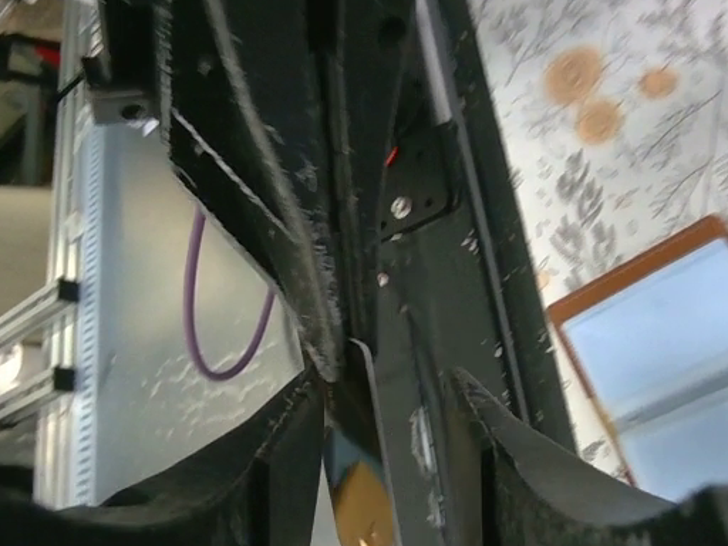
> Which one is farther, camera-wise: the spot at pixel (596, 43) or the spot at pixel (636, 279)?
The spot at pixel (596, 43) lies farther out.
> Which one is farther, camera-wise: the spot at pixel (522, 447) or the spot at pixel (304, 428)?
The spot at pixel (304, 428) lies farther out.
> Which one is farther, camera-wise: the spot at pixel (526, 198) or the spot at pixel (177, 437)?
The spot at pixel (177, 437) lies farther out.
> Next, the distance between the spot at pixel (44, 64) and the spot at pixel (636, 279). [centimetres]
~163.3 centimeters
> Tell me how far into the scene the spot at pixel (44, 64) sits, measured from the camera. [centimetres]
Estimated at 156.2 centimeters.
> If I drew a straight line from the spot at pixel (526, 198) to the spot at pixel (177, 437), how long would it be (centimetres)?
Around 37.4 centimeters, point to point.
